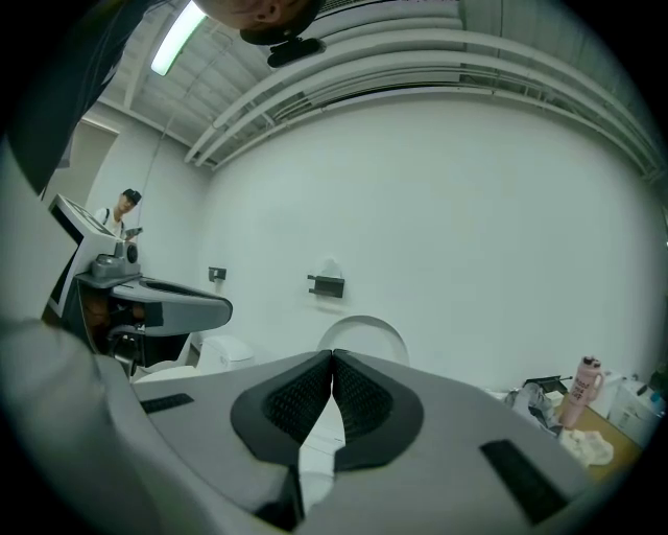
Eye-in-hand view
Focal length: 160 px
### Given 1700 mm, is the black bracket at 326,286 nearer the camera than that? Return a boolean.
True

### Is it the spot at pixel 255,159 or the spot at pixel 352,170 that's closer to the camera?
The spot at pixel 352,170.

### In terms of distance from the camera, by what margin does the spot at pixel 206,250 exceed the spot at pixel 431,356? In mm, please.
971 mm.

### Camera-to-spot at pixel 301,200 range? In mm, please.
1027 mm.

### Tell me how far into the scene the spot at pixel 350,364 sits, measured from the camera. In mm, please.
86 mm.

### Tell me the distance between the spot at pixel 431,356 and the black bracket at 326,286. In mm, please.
609 mm.

